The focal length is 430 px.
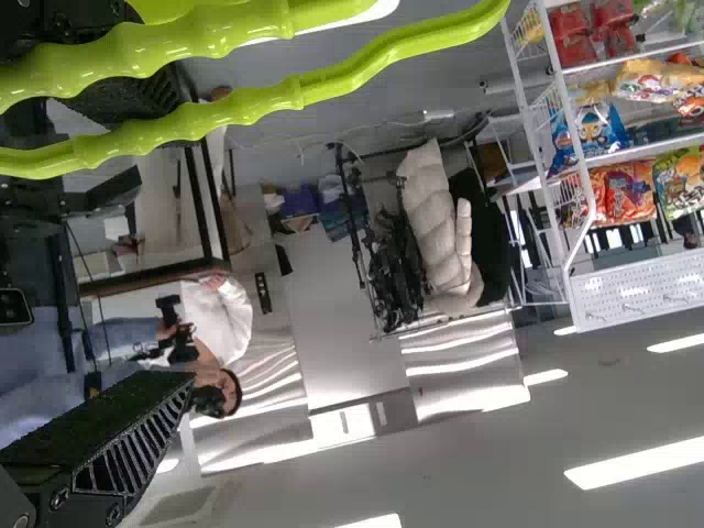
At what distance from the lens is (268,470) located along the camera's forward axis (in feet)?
13.802

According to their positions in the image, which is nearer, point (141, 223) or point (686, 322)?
point (141, 223)

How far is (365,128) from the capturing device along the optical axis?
316.0cm

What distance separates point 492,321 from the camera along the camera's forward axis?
3765 mm

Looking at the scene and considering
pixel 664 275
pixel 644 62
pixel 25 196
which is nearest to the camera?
pixel 25 196

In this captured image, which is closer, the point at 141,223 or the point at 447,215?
the point at 141,223

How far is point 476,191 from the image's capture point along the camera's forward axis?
11.060 feet

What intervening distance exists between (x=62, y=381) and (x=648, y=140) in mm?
2168

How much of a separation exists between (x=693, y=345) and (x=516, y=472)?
3477mm

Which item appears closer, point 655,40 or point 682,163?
point 682,163

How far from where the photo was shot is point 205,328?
2.078 meters

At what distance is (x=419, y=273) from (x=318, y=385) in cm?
214.9

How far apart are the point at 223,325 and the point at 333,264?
2837 mm

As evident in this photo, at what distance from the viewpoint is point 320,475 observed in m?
3.850

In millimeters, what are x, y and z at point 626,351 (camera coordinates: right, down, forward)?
(3576, 1193, 5563)

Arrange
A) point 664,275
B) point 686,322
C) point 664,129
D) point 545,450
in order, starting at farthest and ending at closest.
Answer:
1. point 686,322
2. point 545,450
3. point 664,129
4. point 664,275

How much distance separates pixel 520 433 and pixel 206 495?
2.871m

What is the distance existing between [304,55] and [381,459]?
3403 mm

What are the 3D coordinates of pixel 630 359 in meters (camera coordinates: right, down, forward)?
(3.374, 1.200, 5.164)

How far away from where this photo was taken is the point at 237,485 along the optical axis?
13.000 ft

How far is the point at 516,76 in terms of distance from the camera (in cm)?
153.4

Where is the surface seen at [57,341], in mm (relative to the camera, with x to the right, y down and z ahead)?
(-753, 210, 1098)

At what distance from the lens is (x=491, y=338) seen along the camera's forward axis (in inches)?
148.32
